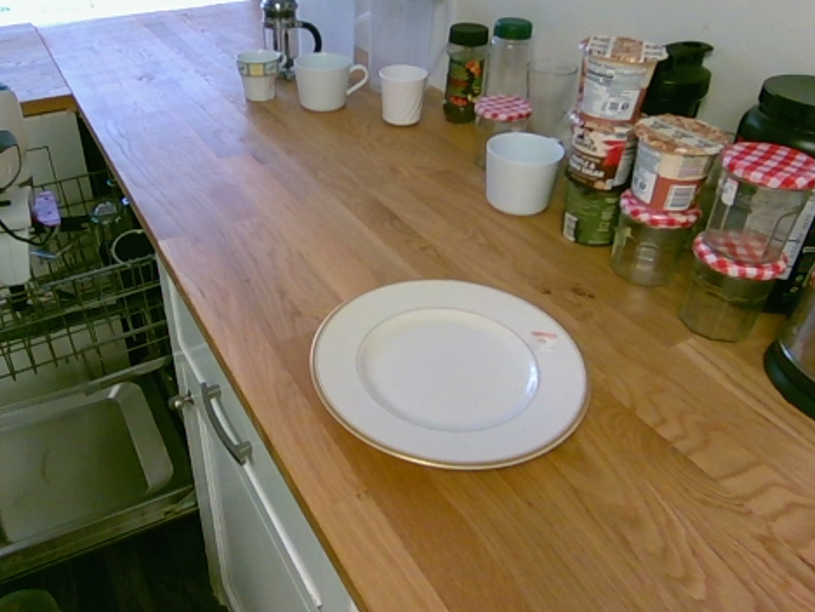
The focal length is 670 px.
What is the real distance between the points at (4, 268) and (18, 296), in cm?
13.4
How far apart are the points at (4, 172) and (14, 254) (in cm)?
12.3
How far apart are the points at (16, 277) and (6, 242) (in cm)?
5.2
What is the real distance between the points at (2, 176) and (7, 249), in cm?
11.3
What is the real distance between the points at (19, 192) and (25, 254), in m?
0.09
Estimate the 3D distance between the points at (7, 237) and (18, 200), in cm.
5.3
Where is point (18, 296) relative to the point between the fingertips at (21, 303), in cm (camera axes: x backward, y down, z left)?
2.1, -1.2, -0.5
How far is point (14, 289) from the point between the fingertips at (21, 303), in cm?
4.0
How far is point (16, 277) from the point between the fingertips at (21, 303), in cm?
14.8
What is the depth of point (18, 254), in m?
0.90
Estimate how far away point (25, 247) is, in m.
0.90
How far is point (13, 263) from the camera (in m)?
0.90
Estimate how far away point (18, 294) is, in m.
1.01
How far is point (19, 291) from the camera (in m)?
1.01
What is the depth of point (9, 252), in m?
0.89
